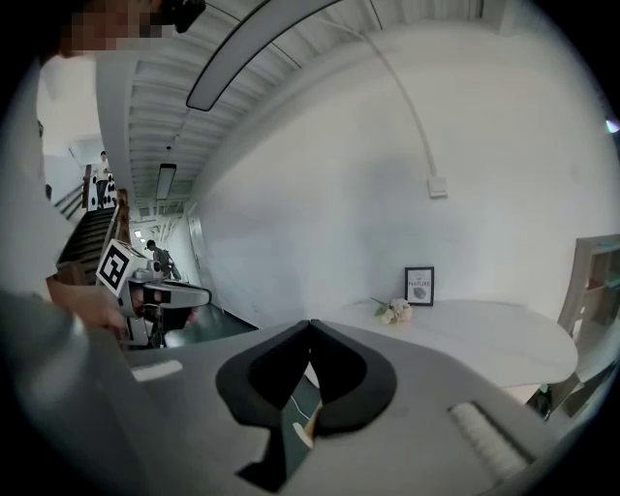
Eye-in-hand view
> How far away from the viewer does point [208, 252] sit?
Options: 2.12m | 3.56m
2.12m
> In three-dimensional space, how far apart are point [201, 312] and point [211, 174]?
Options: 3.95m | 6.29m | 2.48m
2.48m
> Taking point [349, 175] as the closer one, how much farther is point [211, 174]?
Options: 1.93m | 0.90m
0.90m
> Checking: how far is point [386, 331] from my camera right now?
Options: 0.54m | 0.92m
0.54m
